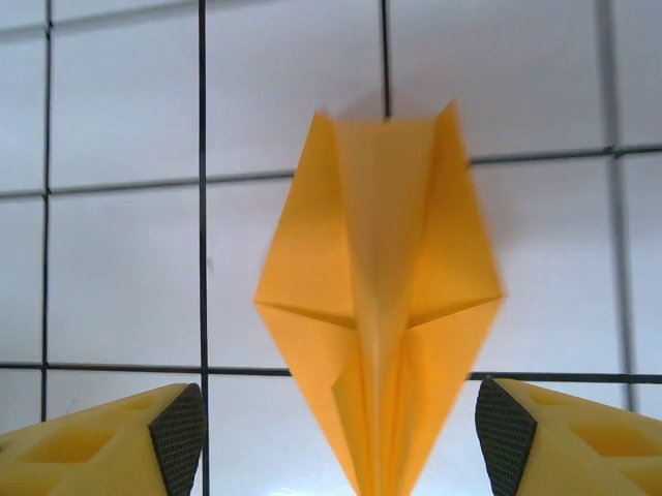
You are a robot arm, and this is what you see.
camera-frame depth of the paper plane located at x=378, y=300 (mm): 187
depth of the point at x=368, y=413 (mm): 175
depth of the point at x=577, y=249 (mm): 182
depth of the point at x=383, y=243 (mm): 186
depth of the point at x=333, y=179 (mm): 202
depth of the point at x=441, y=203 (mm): 183
